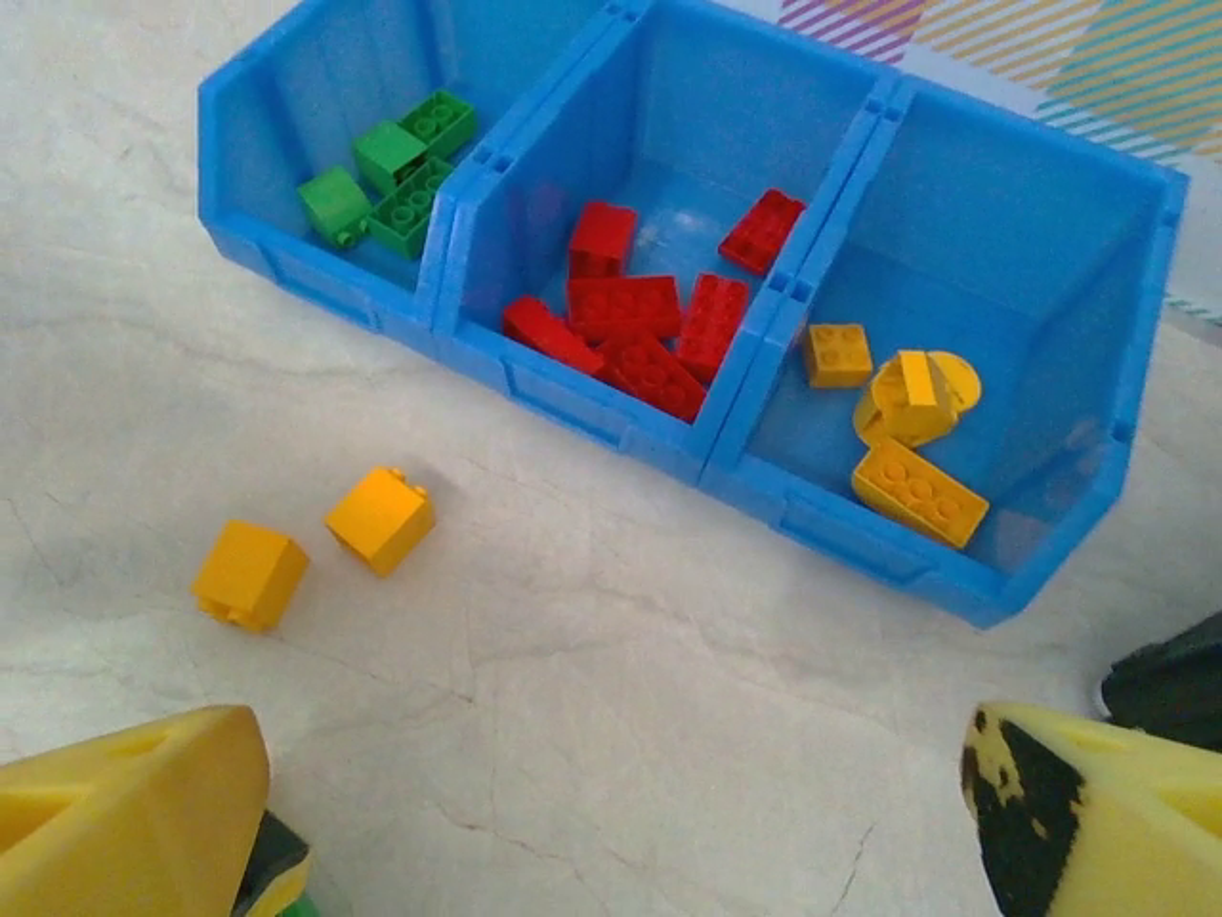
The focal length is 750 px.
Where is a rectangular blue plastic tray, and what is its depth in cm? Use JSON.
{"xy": [995, 239], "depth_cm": 43.7}
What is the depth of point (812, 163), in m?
0.454
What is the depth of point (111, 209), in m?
0.476
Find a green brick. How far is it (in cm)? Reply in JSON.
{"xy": [440, 123], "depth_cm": 49.0}
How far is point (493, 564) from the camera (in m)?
0.381
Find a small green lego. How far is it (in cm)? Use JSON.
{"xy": [401, 218], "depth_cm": 45.9}
